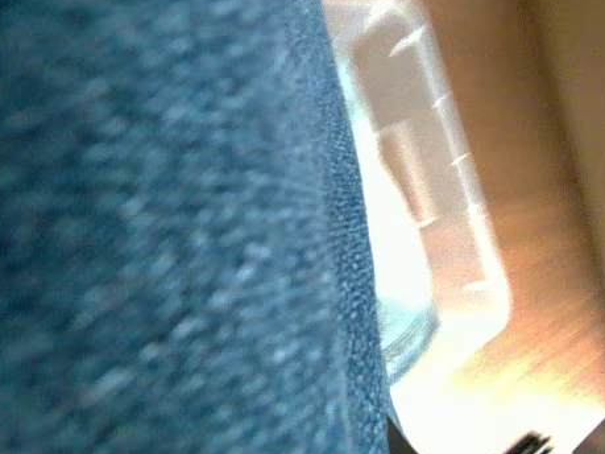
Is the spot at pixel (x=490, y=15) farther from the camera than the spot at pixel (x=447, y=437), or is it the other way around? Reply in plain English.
The spot at pixel (x=490, y=15), by depth.
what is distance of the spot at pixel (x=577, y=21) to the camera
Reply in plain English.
Maybe 32 in.
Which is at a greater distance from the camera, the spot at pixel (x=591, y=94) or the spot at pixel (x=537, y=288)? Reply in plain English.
Looks like the spot at pixel (x=591, y=94).
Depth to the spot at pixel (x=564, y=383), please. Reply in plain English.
27 in from the camera.
